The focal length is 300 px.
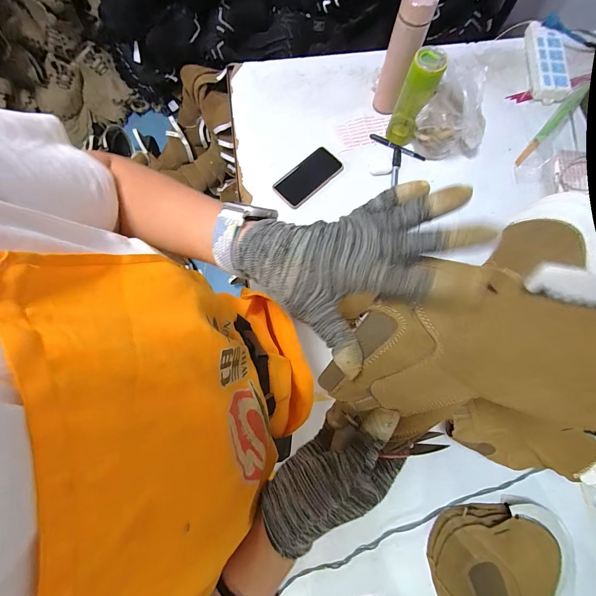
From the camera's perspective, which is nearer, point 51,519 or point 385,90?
point 51,519

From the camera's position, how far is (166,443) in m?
0.200

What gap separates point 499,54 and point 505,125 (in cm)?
22.7

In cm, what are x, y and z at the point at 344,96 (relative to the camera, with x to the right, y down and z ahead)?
(12.1, -52.1, 78.4)

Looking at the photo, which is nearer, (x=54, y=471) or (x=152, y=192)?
(x=54, y=471)

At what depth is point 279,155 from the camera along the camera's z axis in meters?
0.738

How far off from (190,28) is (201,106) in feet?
1.016

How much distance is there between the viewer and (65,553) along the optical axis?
0.138 m

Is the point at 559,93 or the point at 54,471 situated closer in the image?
the point at 54,471

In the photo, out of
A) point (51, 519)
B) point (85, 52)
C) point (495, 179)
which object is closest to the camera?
point (51, 519)

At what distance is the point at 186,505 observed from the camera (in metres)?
0.194

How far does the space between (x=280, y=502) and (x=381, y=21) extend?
6.043ft

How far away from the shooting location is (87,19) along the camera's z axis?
1.627 m

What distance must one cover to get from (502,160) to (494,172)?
1.93 inches

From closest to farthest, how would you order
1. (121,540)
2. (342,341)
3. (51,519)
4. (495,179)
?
(51,519) → (121,540) → (342,341) → (495,179)

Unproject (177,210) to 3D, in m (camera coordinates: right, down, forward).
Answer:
(-0.114, -0.082, 0.287)

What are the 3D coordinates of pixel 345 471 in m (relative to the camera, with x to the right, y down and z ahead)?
(0.038, 0.139, 0.242)

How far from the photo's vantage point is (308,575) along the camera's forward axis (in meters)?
0.517

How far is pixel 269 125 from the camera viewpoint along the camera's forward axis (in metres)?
0.752

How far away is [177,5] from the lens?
51.41 inches

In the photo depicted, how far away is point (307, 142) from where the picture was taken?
2.452 feet

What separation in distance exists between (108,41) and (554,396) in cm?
229.6

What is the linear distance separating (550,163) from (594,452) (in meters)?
0.617
